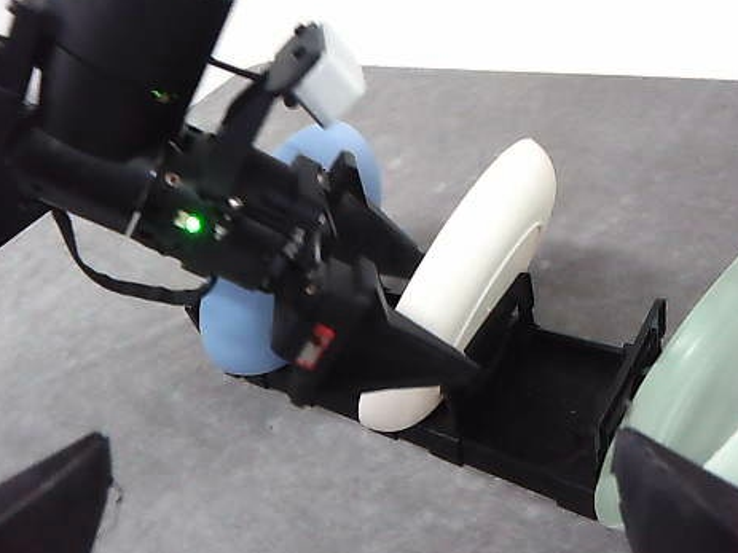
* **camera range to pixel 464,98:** 82.8 centimeters
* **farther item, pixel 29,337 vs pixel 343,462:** pixel 29,337
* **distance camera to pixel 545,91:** 78.4 centimeters
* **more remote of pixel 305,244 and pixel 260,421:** pixel 260,421
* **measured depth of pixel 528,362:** 50.5 centimeters
